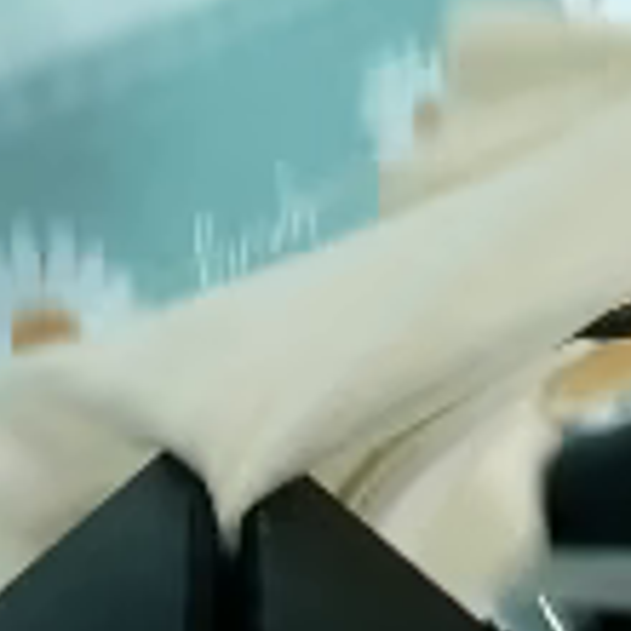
pixel [100, 324] distance from viewpoint = 623 millimeters
pixel [324, 65] camera range = 768 millimeters
pixel [404, 31] observed depth = 814 millimeters
camera range to pixel [278, 163] = 720 millimeters
